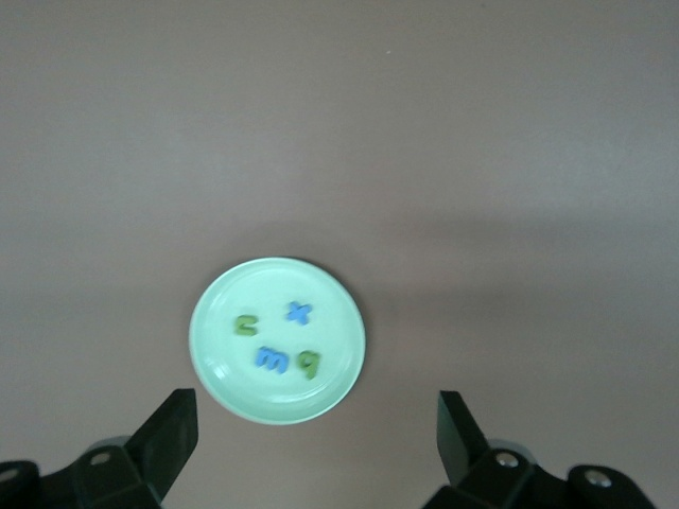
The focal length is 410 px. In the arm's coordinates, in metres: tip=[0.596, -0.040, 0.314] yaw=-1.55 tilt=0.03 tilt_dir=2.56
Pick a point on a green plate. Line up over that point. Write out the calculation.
Green plate: pixel (277, 334)
Spot straight below the gripper: (338, 284)
Gap right in the picture ≈ -0.074 m
Gap up in the picture ≈ -0.063 m
Picture right, in the arm's axes = (cos(yaw), sin(yaw)) = (cos(-1.55), sin(-1.55)) = (0.021, -1.000)
Picture up, in the arm's axes = (-sin(yaw), cos(yaw)) = (1.000, 0.021)
Move = gap right · picture right + gap up · picture up = -0.074 · (0.021, -1.000) + (-0.063) · (1.000, 0.021) = (-0.065, 0.073) m
Target = tip + move = (0.596, -0.040) + (-0.065, 0.073) = (0.531, 0.033) m
Length of the move = √((-0.065)² + 0.073²) = 0.098 m
Lined up to begin with (within 0.02 m)? 0.098 ≥ 0.02, so no
